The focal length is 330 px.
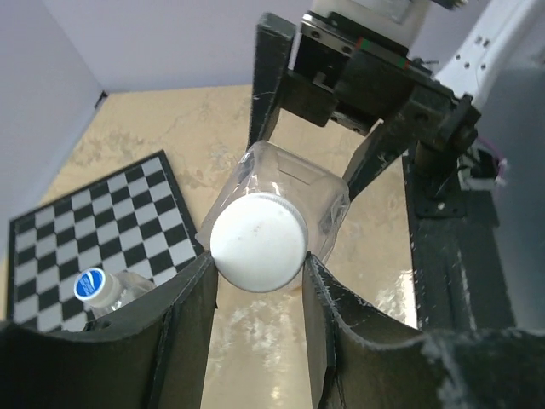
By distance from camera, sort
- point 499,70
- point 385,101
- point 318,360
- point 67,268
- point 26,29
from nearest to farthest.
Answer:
point 318,360 → point 385,101 → point 499,70 → point 67,268 → point 26,29

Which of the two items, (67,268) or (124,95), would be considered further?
(124,95)

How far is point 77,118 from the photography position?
31.52 inches

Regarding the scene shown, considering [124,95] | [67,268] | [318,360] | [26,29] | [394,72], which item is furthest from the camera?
[124,95]

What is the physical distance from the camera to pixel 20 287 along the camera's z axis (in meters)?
0.528

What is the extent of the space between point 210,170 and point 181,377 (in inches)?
22.27

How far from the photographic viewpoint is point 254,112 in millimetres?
219

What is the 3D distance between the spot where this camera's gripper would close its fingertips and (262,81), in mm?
117

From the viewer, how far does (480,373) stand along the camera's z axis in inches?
1.22

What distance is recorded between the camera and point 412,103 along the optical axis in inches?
7.07

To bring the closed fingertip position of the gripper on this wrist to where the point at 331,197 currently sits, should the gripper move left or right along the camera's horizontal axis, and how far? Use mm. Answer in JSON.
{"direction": "right", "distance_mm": 39}

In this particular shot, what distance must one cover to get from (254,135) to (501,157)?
489mm

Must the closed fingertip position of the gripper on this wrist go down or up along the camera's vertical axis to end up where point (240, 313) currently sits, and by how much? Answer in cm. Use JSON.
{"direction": "down", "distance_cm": 12.5}

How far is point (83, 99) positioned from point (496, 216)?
3.009ft

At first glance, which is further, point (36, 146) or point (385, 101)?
point (36, 146)

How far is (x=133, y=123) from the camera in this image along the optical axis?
2.507 feet

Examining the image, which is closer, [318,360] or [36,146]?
[318,360]

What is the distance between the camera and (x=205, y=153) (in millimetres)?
666

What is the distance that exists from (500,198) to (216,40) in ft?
2.063

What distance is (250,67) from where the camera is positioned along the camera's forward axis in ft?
2.505

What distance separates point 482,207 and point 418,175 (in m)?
0.103

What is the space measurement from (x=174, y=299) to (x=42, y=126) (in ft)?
2.654

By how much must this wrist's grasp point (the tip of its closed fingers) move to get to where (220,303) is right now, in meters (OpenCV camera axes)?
(-0.074, 0.115, 0.331)

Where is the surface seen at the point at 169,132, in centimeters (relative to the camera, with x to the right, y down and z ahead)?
(-23.6, -16.3, 72.2)

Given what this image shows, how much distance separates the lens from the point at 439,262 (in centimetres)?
45.6

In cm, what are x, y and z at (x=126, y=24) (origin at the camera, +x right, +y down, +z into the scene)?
(-33.5, -40.4, 72.5)

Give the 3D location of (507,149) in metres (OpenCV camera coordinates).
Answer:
(0.379, -0.095, 0.541)
